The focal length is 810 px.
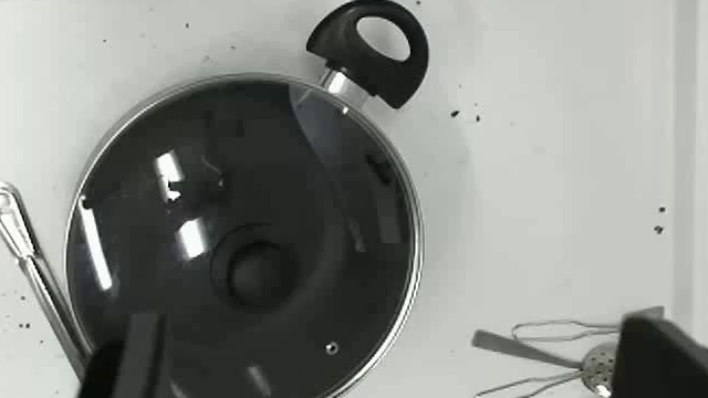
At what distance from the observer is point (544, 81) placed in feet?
2.325

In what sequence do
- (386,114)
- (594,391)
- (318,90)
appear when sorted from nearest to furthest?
(318,90), (386,114), (594,391)

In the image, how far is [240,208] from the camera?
588 mm

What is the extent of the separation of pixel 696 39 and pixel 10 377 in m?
0.630

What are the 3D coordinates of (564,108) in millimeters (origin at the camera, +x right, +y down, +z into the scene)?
(172, -74, 718)

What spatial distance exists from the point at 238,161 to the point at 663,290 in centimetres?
42.3

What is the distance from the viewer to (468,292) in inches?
28.41

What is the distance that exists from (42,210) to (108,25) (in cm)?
15.2

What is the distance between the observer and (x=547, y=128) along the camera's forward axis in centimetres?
71.6

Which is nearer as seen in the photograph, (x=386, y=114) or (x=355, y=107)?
(x=355, y=107)

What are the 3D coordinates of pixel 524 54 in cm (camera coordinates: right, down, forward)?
(13.6, -11.7, 70.0)

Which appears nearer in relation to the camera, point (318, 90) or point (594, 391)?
point (318, 90)

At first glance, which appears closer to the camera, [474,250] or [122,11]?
[122,11]

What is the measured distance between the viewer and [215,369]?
577mm

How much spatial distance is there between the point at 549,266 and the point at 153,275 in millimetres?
356

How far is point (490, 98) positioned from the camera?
697mm

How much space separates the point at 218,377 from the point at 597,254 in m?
0.364

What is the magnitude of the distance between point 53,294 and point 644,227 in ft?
1.684

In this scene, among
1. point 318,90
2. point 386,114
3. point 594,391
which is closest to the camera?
point 318,90

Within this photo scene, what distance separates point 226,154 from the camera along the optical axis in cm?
57.7

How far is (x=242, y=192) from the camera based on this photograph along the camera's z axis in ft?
1.927

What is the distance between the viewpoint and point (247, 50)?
63.6 centimetres

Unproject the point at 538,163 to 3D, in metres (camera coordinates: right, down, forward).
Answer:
(0.152, -0.029, 0.719)
